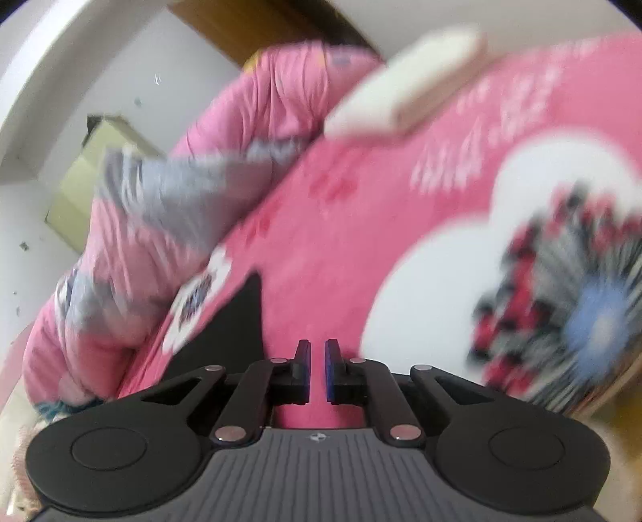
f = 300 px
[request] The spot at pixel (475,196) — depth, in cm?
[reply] It's roughly 16.3 centimetres from the lens.
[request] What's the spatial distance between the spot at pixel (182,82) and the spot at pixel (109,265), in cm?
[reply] Estimated: 228.9 centimetres.
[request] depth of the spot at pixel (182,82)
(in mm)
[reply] Depth: 1994 millimetres.
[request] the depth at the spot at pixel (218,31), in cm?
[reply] Close to 161.2 centimetres.
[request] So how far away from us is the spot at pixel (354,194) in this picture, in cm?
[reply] I'd estimate 31.9 centimetres.
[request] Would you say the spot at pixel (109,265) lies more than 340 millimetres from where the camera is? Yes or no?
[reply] Yes
